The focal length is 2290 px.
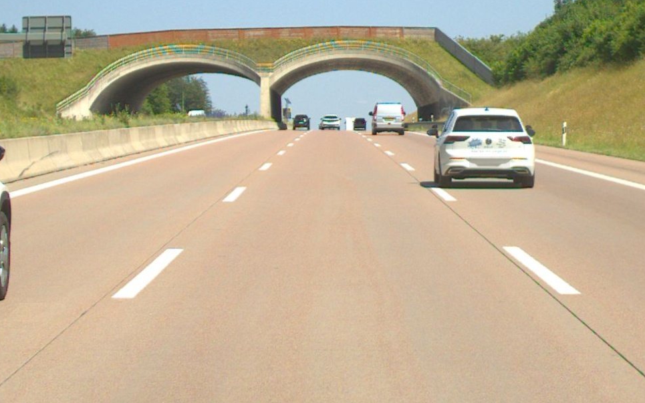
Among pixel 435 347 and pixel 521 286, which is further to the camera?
pixel 521 286

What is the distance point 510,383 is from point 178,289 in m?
6.45

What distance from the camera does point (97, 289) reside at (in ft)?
61.1

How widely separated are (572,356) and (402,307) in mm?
3298

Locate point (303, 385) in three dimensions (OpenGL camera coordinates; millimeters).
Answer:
(-99, -982, -12364)

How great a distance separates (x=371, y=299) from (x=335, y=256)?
4606 millimetres

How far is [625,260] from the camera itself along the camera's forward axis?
21.9 meters

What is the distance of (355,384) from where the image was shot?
12401 mm

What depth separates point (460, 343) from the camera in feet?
47.1

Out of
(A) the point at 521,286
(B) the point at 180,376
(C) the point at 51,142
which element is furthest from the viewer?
(C) the point at 51,142

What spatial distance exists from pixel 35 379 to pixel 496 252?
11037mm

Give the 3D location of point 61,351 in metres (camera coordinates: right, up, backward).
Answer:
(-1.59, -0.90, -14.01)

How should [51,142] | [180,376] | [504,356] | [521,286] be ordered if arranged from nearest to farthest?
[180,376], [504,356], [521,286], [51,142]

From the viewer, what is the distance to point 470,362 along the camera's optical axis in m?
13.5

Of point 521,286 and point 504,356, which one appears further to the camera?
point 521,286

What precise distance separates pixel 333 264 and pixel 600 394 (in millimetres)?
9425

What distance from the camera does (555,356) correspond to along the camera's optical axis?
45.2 feet

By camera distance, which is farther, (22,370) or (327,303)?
(327,303)

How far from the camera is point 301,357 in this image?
13713 mm

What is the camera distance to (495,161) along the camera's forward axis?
129 feet

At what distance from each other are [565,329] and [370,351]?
1867mm

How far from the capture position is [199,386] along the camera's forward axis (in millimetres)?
12305

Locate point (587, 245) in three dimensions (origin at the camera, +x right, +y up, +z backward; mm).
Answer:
(2819, -468, -24329)
